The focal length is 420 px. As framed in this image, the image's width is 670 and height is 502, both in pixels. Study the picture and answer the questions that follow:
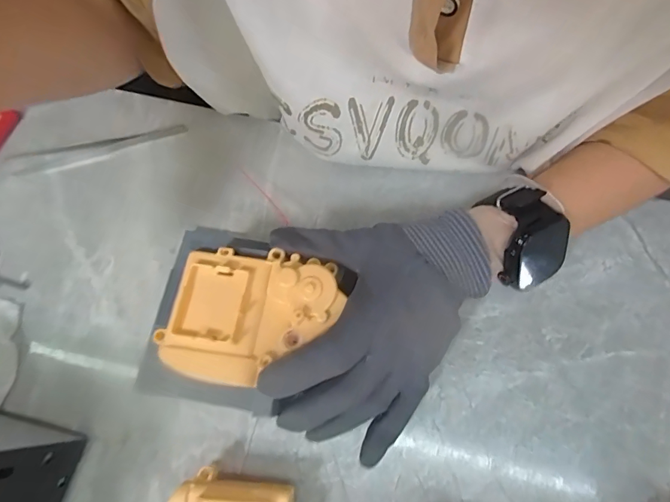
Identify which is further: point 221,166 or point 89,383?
point 221,166

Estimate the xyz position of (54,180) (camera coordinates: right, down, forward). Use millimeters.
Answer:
(-210, -53, 336)

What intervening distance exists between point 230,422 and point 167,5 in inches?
9.76

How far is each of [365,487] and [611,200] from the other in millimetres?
232

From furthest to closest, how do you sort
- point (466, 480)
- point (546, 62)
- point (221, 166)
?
1. point (221, 166)
2. point (466, 480)
3. point (546, 62)

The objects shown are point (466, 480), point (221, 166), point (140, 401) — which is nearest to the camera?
point (466, 480)

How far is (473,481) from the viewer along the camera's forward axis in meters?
0.246

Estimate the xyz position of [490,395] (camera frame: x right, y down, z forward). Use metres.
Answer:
(0.099, 0.092, 0.261)

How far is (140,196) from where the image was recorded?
32.5 centimetres

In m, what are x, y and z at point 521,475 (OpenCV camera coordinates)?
(0.113, 0.135, 0.244)

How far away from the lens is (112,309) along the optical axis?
0.299m

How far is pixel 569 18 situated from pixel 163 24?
21.8cm

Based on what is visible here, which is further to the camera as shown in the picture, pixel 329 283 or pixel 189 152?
pixel 189 152

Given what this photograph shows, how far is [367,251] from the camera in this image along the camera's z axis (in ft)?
0.788

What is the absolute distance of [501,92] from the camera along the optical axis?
230 millimetres

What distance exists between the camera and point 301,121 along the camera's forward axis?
0.278 metres

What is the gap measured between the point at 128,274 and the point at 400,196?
201 millimetres

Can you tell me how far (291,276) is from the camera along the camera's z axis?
0.228 metres

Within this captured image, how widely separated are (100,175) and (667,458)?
1.414 feet

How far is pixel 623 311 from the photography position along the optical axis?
270 mm

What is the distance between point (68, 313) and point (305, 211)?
0.174 metres

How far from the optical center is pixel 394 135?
29.1 cm

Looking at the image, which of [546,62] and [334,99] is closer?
[546,62]
